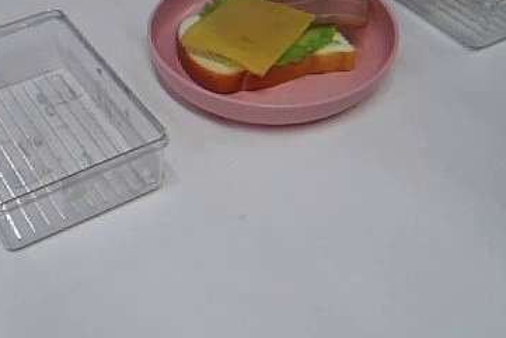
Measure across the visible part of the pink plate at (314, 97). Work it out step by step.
Actual size ≈ 20.5 cm
Edge pixels: (150, 43), (395, 43)
Size in pixels = 395 - 150 = 245 px
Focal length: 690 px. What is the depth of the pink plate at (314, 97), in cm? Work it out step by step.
Distance = focal length * actual size / size in pixels = 690 * 20.5 / 245 = 57.7 cm
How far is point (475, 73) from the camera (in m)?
0.58
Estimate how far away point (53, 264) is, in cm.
46.1
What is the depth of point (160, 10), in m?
0.61
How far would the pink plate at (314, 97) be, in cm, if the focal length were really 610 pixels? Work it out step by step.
Distance = focal length * actual size / size in pixels = 610 * 20.5 / 245 = 51.0 cm
